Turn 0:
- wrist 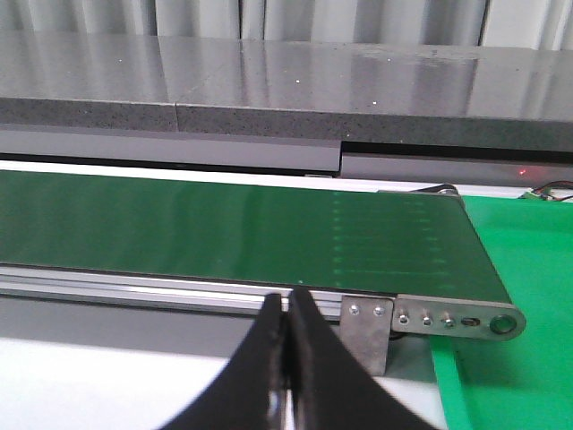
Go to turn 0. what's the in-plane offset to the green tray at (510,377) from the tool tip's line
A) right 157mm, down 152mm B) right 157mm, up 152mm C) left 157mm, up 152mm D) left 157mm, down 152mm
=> A
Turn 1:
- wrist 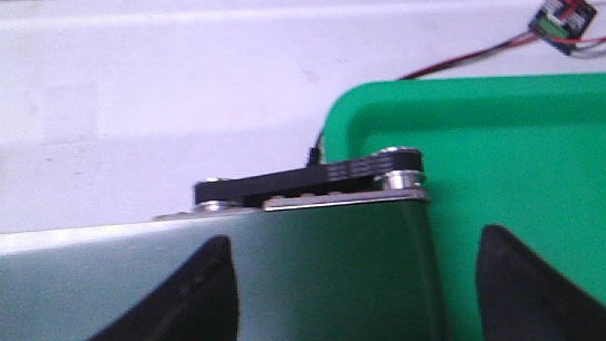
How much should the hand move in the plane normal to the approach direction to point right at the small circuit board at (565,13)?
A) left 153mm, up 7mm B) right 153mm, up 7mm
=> B
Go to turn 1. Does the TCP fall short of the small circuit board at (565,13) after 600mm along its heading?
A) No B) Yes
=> A
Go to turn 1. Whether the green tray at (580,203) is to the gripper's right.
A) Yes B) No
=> A
